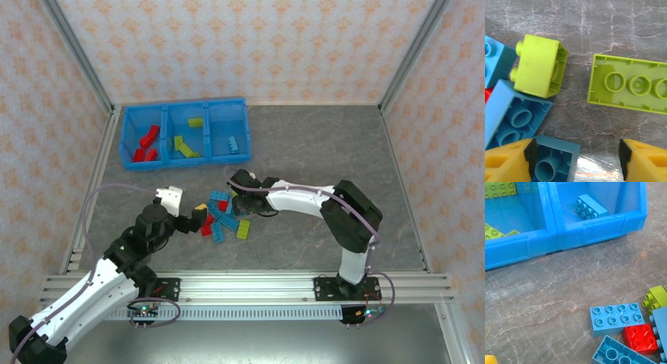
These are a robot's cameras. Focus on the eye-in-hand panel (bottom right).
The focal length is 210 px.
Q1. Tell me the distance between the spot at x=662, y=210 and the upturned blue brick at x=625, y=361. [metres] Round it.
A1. Roughly 0.35 metres.

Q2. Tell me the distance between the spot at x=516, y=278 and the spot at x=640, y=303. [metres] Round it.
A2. Roughly 0.18 metres.

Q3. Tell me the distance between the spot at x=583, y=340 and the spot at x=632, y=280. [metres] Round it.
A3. Roughly 0.12 metres.

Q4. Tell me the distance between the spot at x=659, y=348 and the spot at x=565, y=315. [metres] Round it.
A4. Roughly 0.12 metres.

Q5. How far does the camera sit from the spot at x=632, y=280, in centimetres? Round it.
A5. About 32 centimetres from the camera.

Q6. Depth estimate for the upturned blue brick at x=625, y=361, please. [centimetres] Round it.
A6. Maybe 22 centimetres.

